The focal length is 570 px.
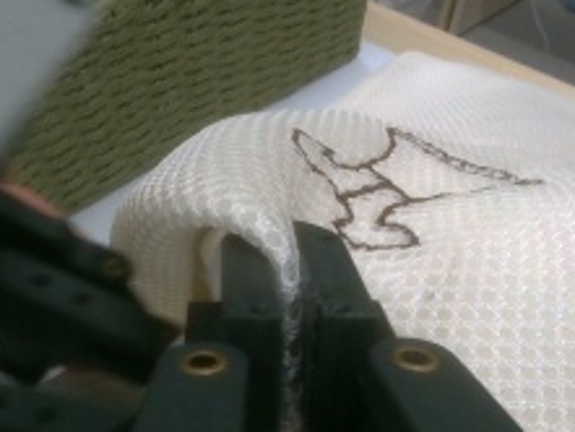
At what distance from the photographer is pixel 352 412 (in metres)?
0.101

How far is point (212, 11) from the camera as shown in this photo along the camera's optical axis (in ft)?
1.079

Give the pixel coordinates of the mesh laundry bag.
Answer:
(511,297)

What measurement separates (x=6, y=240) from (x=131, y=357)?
1.49 inches

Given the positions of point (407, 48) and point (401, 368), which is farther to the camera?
point (407, 48)

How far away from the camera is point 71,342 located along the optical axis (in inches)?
4.39

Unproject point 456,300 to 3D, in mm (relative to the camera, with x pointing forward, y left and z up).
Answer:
(163, -47, -24)

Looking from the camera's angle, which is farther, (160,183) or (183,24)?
(183,24)

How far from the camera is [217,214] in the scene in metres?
0.124

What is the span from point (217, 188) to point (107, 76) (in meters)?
0.201

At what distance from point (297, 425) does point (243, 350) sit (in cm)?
2.3

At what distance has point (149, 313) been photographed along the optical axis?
0.453 feet

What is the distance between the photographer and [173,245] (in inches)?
5.36

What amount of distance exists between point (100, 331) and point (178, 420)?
0.144 feet

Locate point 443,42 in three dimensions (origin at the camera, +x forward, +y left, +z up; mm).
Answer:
(489, -128, 143)

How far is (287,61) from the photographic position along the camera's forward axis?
395mm

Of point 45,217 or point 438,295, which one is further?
point 438,295

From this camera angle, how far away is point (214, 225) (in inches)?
4.94
